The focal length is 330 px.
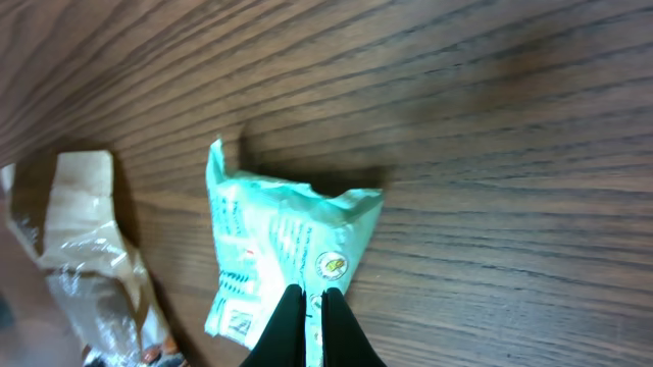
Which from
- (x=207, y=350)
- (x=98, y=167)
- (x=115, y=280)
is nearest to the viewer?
(x=98, y=167)

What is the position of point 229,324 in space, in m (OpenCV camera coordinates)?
(-0.050, 0.076, 0.174)

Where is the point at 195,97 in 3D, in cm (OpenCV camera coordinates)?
(-6.4, -4.2, 16.4)

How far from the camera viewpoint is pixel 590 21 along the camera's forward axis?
0.093m

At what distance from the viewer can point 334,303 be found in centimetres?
8.0

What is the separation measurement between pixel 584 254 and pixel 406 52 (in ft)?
0.312

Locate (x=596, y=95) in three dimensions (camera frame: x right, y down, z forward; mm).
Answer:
(82, -26, 98)

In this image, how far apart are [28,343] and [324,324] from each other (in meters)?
0.588

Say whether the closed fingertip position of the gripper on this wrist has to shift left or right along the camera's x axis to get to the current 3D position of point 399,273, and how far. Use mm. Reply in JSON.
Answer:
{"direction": "right", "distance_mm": 35}

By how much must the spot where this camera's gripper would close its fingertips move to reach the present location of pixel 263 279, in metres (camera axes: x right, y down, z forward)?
(-0.027, 0.010, 0.056)

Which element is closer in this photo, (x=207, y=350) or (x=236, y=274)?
(x=236, y=274)

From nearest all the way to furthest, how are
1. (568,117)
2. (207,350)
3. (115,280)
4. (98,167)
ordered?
(568,117)
(98,167)
(115,280)
(207,350)

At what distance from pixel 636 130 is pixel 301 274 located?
12.0cm

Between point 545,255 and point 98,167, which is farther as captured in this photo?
point 98,167

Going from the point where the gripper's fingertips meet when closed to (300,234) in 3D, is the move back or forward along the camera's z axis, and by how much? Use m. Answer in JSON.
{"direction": "forward", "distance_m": 0.031}

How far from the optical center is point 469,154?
0.120 metres

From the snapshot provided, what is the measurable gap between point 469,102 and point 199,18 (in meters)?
0.119

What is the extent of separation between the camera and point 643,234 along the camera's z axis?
10.7 cm

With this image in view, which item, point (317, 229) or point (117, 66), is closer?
point (317, 229)

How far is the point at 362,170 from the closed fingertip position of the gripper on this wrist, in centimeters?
6.3

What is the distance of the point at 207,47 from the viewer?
5.90 inches

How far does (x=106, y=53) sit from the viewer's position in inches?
7.03

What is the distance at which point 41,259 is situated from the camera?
0.210 m

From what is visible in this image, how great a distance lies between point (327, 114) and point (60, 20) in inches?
6.64

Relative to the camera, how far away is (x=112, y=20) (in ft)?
0.552

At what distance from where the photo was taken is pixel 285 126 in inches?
5.84

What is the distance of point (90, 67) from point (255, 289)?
0.518 ft
